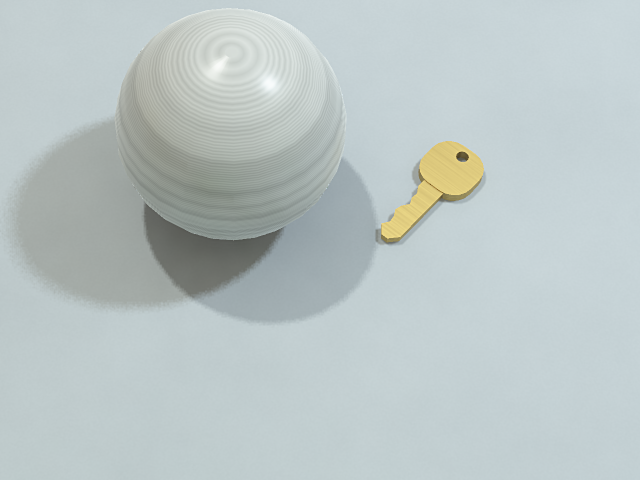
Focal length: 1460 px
Q1. So how far away from us is the key located at (436,185) in this picture?
A) 45 centimetres
B) 22 centimetres
A1. A

Q2. Estimate the distance between the camera and the ball located at (230,123).
A) 119 centimetres
B) 56 centimetres
C) 39 centimetres
D) 82 centimetres
A2. C

Q3. Camera distance of pixel (478,157)?
A) 46 centimetres
B) 26 centimetres
A3. A

Q4. For this image, determine the depth of pixel (337,455).
A) 41 centimetres
B) 73 centimetres
A4. A

